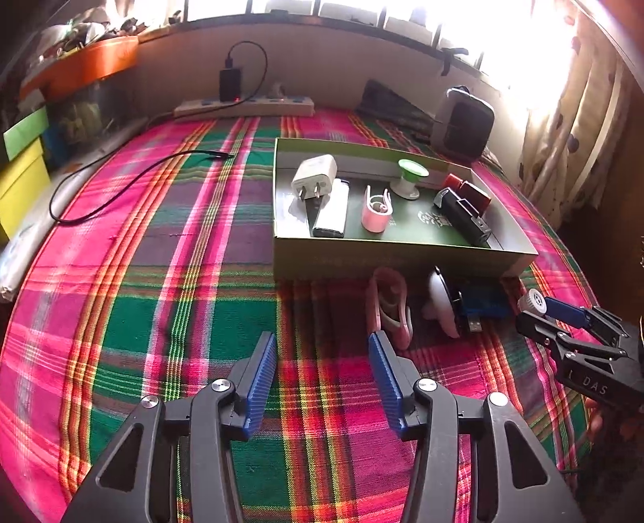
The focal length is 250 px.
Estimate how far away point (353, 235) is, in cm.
18.8
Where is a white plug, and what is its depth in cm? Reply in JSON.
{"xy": [315, 177], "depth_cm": 18.9}
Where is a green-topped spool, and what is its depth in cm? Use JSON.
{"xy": [410, 179], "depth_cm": 22.7}
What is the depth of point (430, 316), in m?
0.14
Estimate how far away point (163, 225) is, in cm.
17.0
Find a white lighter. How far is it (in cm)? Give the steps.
Location: (331, 207)
Edges: (320, 206), (346, 211)
Size in pixels = √((346 - 320)² + (211 - 206)²) = 26 px
True size ≈ 2.1 cm
Distance from the camera = focal length · true size / size in pixels = 250 · 2.1 / 26 = 20.2 cm
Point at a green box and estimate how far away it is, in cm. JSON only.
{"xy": [402, 259], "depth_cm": 14.9}
